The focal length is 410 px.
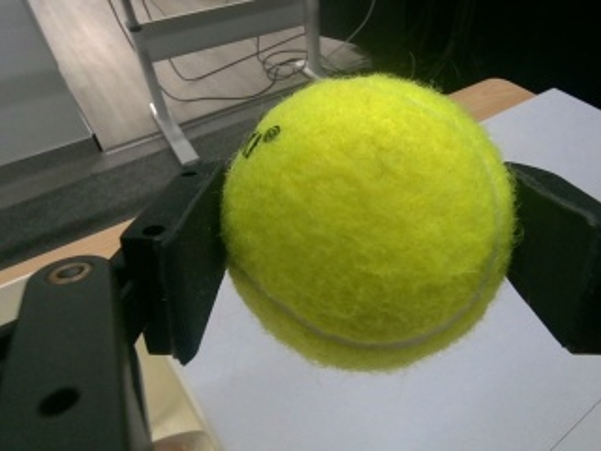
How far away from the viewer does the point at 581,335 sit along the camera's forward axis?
7.8 cm

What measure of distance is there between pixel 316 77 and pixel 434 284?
2102 mm

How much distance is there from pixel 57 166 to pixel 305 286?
1.82 m

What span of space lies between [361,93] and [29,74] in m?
1.73

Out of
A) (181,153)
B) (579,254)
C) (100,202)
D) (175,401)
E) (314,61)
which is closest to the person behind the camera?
(579,254)

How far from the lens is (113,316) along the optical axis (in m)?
0.07

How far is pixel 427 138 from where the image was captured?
8.2cm

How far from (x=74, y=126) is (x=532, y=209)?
1818 millimetres

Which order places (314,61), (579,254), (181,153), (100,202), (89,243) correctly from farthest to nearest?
(314,61), (181,153), (100,202), (89,243), (579,254)

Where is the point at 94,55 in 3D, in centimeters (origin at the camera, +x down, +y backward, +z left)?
(-96.6, -239.4, 116.1)

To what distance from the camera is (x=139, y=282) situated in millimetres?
81

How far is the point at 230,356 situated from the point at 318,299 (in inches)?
9.64

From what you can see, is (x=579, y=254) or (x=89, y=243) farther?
(x=89, y=243)

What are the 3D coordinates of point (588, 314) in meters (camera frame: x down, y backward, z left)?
(0.018, -0.077, -0.058)

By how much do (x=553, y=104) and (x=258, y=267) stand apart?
2.013 ft

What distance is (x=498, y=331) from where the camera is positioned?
1.027 feet

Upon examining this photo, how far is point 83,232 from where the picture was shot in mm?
1374

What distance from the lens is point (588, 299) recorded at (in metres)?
0.07

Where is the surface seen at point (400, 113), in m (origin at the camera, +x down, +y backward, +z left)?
(-0.024, -0.084, -0.021)

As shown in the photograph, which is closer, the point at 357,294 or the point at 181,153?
the point at 357,294

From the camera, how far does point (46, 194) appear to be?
1.52 metres

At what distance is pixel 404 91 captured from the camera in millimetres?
89

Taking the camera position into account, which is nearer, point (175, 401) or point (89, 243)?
point (175, 401)
